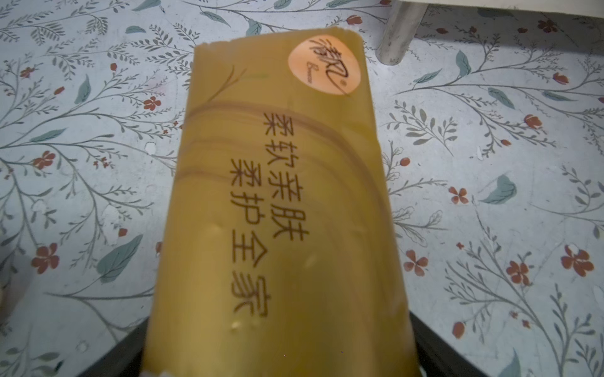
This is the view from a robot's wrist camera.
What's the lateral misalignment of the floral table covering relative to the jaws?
15.6 cm to the right
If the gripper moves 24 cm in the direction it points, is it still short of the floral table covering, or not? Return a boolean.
False
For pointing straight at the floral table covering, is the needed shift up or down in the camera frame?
Up
